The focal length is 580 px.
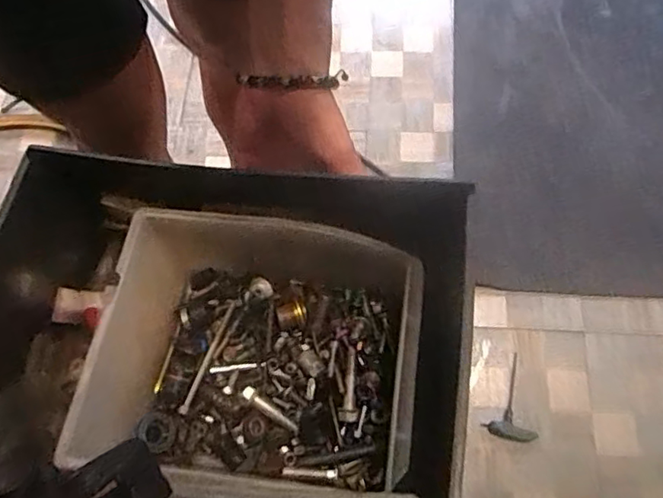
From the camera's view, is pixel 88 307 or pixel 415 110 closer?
pixel 88 307

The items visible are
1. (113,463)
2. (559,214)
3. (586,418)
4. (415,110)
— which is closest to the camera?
(113,463)

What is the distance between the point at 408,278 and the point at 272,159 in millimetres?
141

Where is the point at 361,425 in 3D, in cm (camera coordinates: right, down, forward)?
(2.2, 12.5, 41.9)

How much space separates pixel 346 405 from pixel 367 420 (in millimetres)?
19

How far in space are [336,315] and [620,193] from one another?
0.904 metres

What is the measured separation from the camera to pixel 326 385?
16.80 inches

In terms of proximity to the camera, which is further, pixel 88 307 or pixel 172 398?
pixel 88 307

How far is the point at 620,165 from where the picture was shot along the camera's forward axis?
115.0 cm

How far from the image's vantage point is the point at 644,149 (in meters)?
1.152

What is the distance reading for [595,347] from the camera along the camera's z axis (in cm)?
102.8

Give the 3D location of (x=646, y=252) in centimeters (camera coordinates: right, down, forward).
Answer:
(59.9, 0.6, 108.1)

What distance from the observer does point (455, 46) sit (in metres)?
1.264

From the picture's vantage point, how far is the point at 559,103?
1200mm

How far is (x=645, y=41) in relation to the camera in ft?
4.131

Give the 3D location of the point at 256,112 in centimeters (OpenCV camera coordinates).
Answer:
(-5.7, -10.5, 43.8)

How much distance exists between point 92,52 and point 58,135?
84.0cm

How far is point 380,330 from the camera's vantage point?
443mm

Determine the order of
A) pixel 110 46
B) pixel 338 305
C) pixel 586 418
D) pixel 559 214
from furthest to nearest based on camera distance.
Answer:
pixel 559 214 → pixel 586 418 → pixel 110 46 → pixel 338 305

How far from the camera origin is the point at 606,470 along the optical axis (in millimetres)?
949

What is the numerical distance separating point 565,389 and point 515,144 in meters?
0.490

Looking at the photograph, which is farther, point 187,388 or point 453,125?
point 453,125

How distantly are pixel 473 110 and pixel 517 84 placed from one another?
0.394ft
